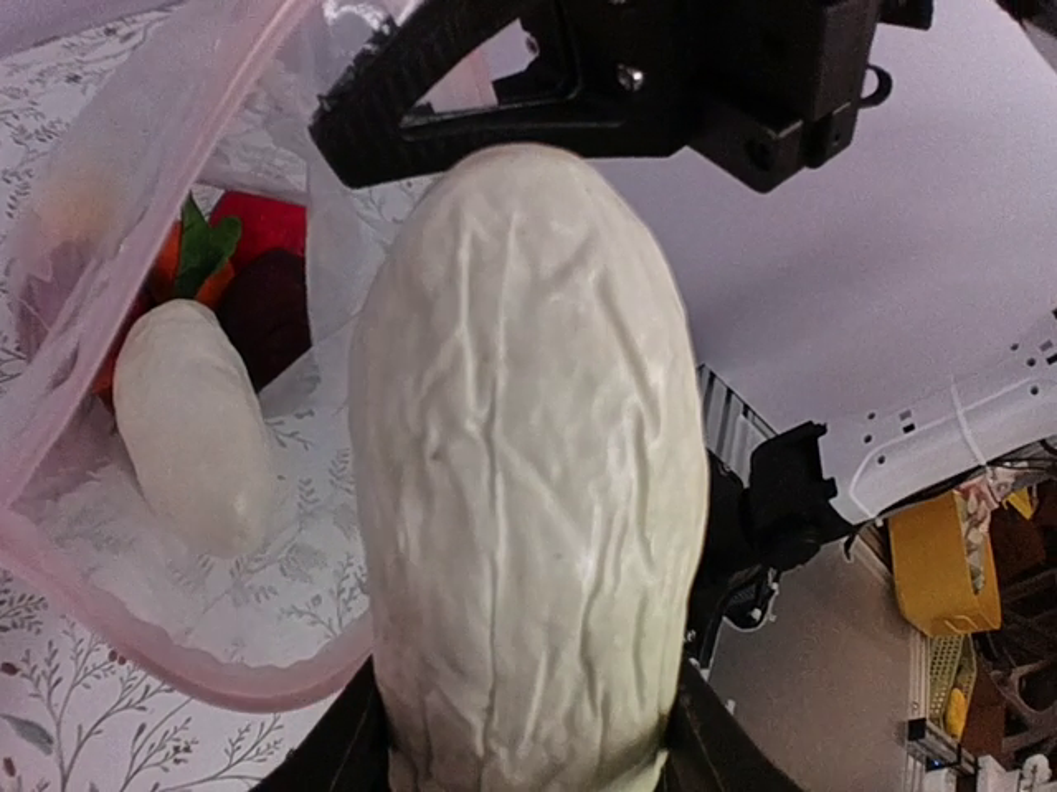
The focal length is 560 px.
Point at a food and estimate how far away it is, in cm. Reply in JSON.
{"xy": [526, 408], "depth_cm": 6.4}
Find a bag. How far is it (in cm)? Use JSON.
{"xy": [261, 631], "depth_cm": 25.3}
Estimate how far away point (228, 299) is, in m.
0.268
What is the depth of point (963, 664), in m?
0.899
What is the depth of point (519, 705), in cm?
6.2
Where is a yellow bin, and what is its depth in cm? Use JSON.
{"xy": [942, 603], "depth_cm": 54.9}
